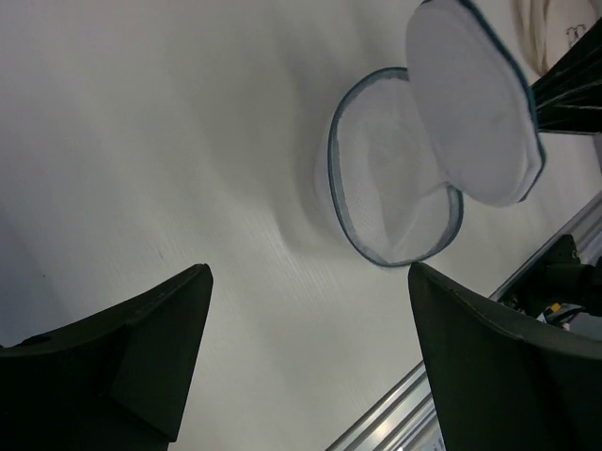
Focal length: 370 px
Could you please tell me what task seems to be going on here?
Moving a lid on or off a container
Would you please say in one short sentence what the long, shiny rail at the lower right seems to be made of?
The rail seems to be made of metal.
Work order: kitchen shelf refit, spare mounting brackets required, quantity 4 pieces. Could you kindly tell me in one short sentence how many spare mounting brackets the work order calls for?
The work order calls for 4 pieces.
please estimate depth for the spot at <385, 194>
17.2 inches
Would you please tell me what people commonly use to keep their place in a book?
A bookmark
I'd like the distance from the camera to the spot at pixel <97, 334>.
3.1 inches
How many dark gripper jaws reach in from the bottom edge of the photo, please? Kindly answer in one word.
Two
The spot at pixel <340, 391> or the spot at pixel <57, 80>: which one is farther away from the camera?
The spot at pixel <340, 391>
